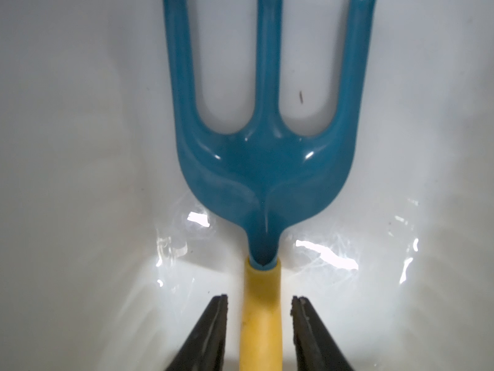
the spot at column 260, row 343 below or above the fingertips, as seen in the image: below
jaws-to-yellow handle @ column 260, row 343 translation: 0.0 inches to the right / 0.8 inches down / 0.2 inches back
